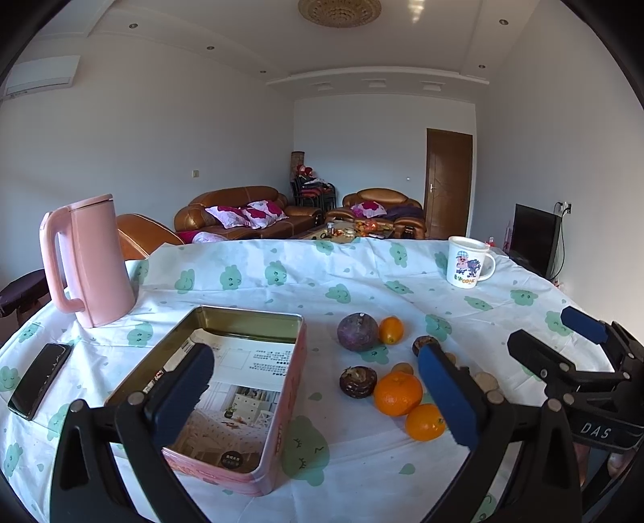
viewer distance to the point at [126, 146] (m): 1.64
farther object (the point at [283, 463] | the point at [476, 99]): point at [476, 99]
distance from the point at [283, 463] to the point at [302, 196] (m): 4.36
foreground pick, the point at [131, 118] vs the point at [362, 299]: point at [362, 299]
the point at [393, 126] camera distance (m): 3.71
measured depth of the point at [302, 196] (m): 4.23
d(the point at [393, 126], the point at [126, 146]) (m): 4.14
